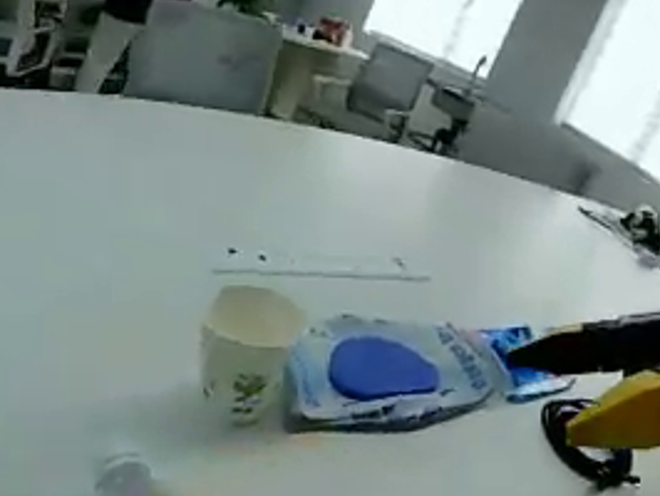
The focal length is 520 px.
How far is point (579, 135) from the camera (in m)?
2.677
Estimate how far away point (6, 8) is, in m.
1.669
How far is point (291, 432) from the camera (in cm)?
37.3
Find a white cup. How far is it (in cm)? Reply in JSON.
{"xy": [254, 326], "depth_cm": 33.9}
